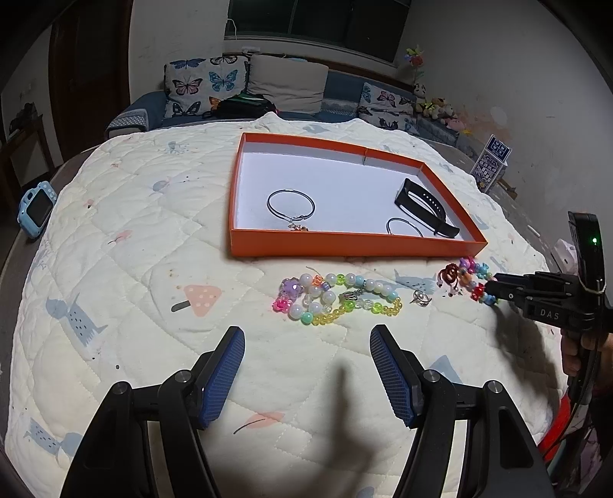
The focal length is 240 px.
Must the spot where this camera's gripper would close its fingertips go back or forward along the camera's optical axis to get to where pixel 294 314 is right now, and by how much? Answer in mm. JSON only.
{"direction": "forward", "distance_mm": 32}

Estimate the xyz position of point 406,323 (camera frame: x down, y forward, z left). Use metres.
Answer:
(0.046, 0.176, -0.080)

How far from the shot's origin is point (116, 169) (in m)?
0.238

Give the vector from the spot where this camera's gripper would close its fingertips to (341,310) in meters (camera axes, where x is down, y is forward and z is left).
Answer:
(-0.003, 0.040, -0.025)

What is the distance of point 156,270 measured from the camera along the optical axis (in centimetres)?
16.1

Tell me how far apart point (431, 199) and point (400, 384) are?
294 millimetres

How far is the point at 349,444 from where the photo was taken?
114mm

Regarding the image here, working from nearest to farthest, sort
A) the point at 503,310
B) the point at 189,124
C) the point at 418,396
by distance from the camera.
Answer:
the point at 418,396
the point at 503,310
the point at 189,124

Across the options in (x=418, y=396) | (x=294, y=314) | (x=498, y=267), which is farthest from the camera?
(x=498, y=267)

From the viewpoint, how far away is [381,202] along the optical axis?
27.5 cm

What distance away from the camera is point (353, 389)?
13.7 cm

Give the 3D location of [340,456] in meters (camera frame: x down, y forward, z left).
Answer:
(0.115, 0.108, -0.020)

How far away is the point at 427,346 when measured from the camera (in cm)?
16.5

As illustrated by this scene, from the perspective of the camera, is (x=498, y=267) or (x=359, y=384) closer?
(x=359, y=384)

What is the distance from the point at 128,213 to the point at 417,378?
277mm

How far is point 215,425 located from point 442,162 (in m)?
0.596

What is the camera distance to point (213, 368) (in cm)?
8.0

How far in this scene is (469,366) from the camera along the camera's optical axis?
0.513ft

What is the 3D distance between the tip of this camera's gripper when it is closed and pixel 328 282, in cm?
5.3

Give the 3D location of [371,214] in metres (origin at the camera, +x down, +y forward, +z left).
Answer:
(-0.058, 0.254, -0.072)

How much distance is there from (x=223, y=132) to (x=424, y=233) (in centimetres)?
34.7

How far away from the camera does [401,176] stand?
0.343 meters

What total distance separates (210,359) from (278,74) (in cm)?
188.9

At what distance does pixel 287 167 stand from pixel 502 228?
15.46 inches

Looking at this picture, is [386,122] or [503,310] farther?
[386,122]

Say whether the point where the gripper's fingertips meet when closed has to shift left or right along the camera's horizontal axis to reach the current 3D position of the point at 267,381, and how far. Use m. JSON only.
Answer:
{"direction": "left", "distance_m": 0.025}

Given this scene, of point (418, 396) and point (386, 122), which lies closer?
point (418, 396)
